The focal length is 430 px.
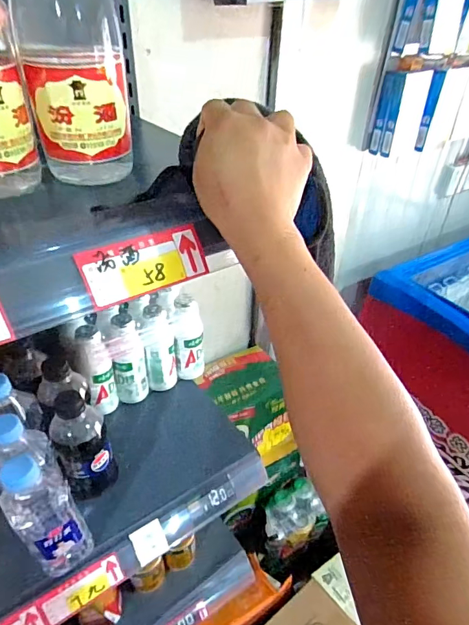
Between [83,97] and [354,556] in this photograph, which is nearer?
[354,556]

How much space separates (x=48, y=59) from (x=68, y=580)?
0.498 meters

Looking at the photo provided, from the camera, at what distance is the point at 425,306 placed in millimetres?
1258

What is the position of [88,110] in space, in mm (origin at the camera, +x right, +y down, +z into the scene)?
(-107, -147, 336)

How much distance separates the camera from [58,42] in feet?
1.073

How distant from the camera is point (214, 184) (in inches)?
11.36

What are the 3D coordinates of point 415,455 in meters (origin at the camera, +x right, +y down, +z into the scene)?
(0.108, 0.086, 0.245)

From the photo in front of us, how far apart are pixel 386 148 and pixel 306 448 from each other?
2.970 feet

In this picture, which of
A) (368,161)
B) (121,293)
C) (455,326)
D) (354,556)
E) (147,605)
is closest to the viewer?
(354,556)

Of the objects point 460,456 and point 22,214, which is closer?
point 22,214

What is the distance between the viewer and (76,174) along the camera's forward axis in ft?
1.274

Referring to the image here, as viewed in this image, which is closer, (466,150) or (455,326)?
(455,326)

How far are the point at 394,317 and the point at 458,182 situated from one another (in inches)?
17.92

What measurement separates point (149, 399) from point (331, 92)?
751mm

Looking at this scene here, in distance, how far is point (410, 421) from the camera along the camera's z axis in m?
0.254

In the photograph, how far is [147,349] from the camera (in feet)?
2.112

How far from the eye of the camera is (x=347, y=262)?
1280mm

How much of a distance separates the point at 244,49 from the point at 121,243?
58.2 centimetres

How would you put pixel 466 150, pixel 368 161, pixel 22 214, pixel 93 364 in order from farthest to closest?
pixel 466 150 → pixel 368 161 → pixel 93 364 → pixel 22 214

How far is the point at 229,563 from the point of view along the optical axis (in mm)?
773

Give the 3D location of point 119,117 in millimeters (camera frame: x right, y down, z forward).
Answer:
(-90, -151, 356)

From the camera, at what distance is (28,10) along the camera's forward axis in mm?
313

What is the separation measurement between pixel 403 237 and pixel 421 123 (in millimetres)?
431
